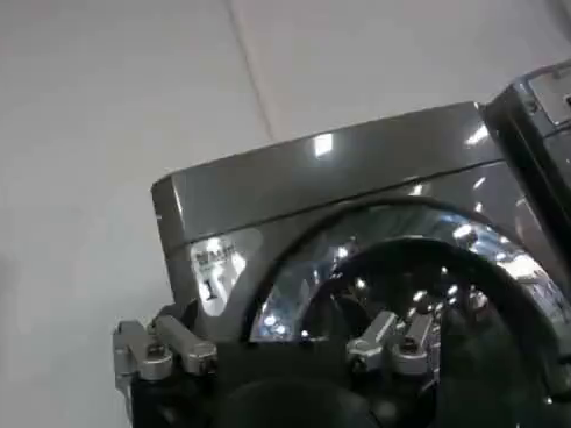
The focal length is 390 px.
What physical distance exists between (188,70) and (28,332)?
3.749 feet

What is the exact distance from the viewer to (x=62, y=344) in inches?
45.26

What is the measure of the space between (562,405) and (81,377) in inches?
46.72

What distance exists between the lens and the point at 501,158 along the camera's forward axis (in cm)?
75.6

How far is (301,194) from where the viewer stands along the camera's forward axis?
26.35 inches

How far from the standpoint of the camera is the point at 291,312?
1.937 ft

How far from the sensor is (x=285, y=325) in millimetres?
585

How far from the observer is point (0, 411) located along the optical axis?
1064 millimetres

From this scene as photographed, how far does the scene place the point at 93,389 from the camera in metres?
1.12

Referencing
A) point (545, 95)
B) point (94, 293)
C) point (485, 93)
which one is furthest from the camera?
point (485, 93)

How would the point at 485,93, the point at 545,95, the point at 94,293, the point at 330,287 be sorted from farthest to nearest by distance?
the point at 485,93 > the point at 94,293 > the point at 545,95 > the point at 330,287

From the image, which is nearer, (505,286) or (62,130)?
(505,286)

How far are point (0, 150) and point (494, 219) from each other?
1.58m

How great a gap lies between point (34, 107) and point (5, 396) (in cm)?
103.4

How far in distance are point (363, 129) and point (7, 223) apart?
4.077 ft

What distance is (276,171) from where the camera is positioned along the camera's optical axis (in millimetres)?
677

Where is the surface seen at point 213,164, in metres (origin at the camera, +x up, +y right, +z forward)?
(0.087, -0.127, 0.669)

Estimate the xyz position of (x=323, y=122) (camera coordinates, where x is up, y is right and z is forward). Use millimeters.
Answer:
(368, 152, 1572)

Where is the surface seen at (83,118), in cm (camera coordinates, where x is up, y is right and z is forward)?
(37.4, -78.7, 143.6)

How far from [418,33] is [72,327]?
1.87 metres

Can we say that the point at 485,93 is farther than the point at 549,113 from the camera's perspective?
Yes

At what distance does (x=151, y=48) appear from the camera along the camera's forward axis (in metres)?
1.60

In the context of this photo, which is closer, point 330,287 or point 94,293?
point 330,287
